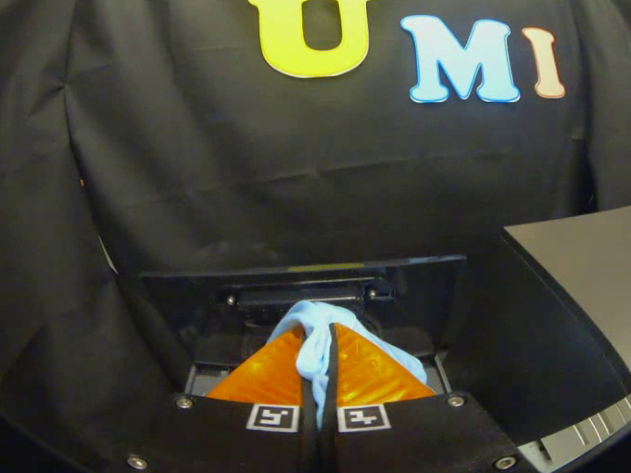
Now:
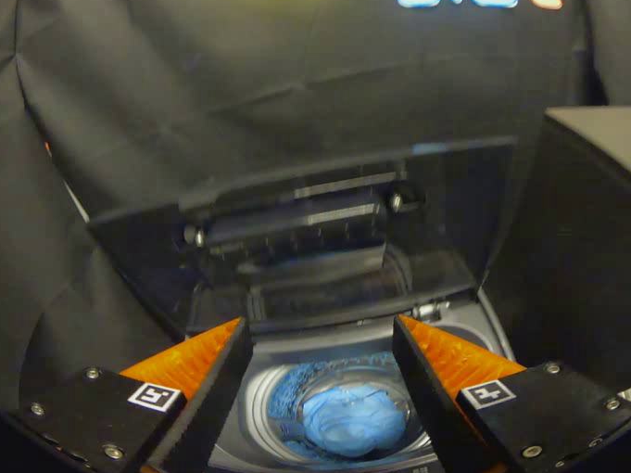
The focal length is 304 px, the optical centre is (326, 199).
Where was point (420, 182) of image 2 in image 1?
[392, 282]
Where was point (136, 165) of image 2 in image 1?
[159, 218]
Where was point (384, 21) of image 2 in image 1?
[396, 116]
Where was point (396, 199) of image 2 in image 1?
[372, 292]
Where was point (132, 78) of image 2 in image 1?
[168, 140]
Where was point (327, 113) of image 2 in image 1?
[333, 197]
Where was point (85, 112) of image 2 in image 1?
[121, 161]
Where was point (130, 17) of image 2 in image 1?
[174, 81]
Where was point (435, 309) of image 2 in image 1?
hidden
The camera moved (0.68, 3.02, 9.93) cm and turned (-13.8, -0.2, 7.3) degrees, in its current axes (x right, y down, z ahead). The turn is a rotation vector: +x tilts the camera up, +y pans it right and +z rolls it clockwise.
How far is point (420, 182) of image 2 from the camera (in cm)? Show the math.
In image 1: (392, 282)
Lens distortion: too large to triangulate
Estimated depth ≈ 23.6 cm
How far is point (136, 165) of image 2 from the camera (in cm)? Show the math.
In image 1: (159, 218)
Lens distortion: too large to triangulate
Estimated depth ≈ 57.0 cm
